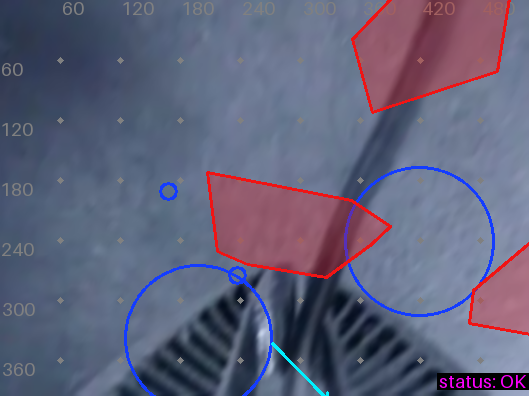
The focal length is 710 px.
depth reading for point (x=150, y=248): 26.1 centimeters
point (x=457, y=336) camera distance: 24.7 centimeters
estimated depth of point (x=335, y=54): 25.1 centimeters
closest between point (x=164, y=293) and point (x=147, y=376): Point (x=147, y=376)
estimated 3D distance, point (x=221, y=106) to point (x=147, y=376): 16.6 centimeters
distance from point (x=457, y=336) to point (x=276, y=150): 9.1 centimeters
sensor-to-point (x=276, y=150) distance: 25.4 centimeters
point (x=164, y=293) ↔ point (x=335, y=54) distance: 10.5 centimeters
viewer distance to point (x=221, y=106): 25.7 centimeters
